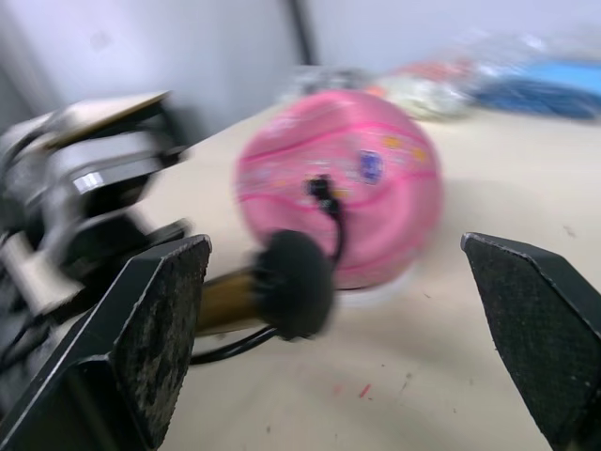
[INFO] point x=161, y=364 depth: 6.9 cm
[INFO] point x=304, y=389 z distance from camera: 24.6 cm
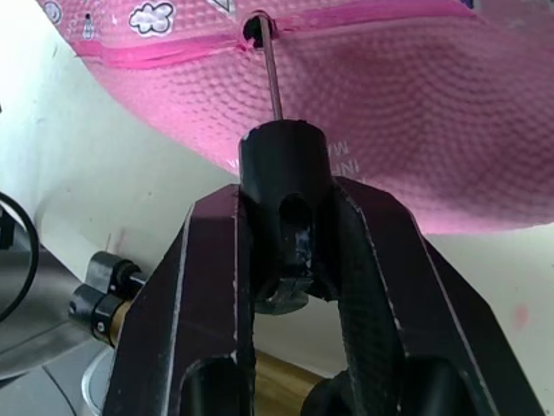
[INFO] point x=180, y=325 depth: 6.3 cm
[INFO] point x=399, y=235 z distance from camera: 7.6 cm
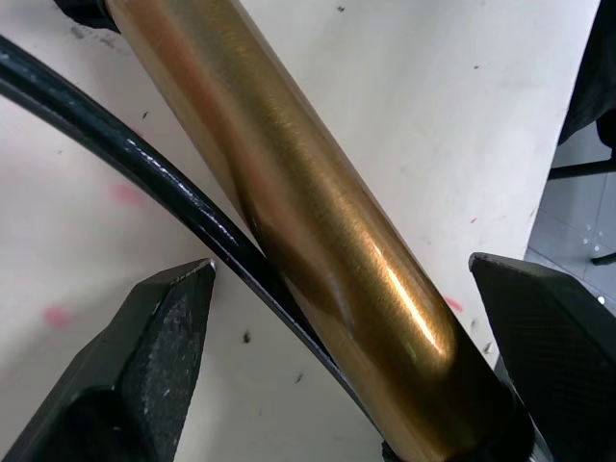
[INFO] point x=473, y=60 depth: 15.0 cm
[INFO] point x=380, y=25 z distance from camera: 13.8 cm
